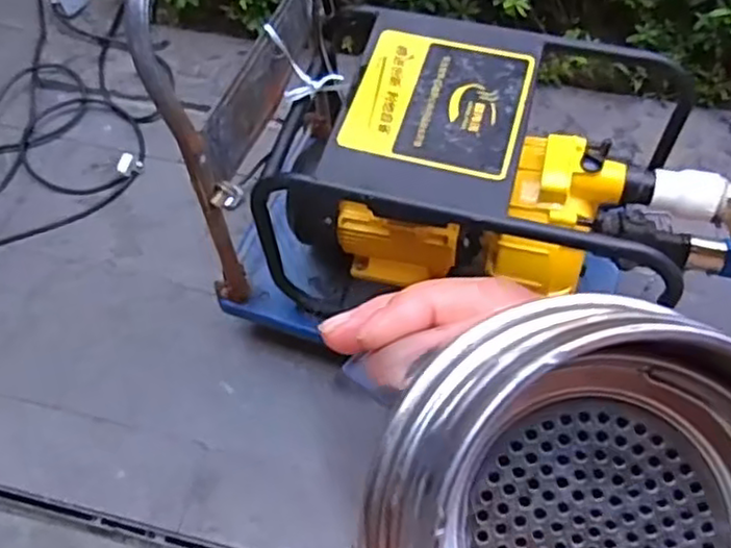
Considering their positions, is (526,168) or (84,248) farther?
(84,248)

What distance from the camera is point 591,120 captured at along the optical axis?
1.60 m

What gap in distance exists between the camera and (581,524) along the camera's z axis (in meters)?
0.11

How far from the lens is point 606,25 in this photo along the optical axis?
5.470 feet

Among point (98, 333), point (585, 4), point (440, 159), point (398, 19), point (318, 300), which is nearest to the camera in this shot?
point (440, 159)

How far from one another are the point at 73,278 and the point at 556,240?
1031 millimetres

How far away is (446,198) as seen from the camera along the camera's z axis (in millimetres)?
949

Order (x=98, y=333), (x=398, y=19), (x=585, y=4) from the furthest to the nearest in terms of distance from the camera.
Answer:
(x=585, y=4), (x=98, y=333), (x=398, y=19)

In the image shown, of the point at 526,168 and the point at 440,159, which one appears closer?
the point at 440,159

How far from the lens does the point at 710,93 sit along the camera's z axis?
5.293 feet

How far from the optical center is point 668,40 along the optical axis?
5.211ft

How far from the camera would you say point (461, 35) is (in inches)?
42.62

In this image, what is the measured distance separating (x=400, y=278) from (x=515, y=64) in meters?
0.41

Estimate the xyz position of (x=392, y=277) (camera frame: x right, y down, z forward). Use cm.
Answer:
(4.7, 0.6, 124.8)

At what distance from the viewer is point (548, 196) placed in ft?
3.36

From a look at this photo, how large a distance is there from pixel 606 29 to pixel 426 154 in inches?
37.53

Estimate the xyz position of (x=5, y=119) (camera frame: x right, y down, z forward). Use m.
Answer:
(-0.829, -0.357, 1.676)

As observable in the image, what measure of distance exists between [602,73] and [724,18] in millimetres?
271

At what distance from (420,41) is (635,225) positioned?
0.44m

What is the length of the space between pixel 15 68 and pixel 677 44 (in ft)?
5.09

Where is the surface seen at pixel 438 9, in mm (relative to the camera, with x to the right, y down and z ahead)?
(164, -589, 1579)

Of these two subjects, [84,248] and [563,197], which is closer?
[563,197]

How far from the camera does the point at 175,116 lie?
864 millimetres
